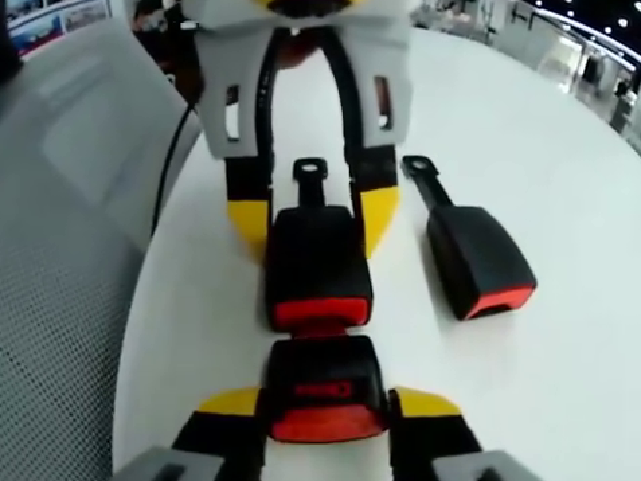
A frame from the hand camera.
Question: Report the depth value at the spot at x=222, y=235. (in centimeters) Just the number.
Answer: 18.9

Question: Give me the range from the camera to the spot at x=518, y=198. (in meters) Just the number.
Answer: 0.218

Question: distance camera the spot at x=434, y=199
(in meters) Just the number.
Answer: 0.200

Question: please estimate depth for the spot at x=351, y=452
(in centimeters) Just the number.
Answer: 10.3

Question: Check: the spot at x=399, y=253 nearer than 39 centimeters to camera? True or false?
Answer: true

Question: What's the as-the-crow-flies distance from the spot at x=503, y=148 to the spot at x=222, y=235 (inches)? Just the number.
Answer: 12.6

